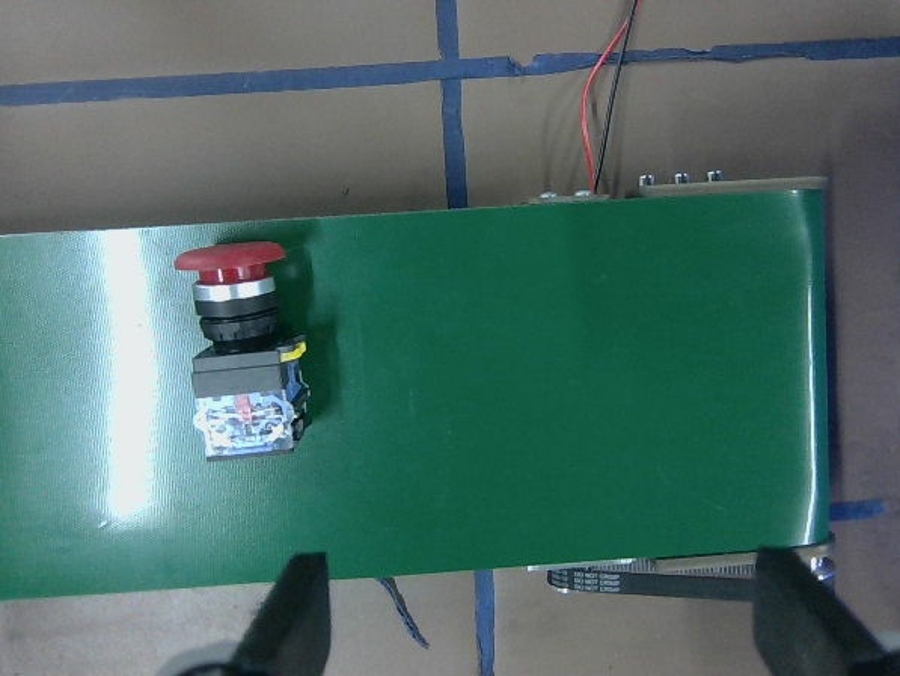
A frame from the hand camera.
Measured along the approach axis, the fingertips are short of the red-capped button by 11.3 cm.
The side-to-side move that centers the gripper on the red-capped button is 11.0 cm left.
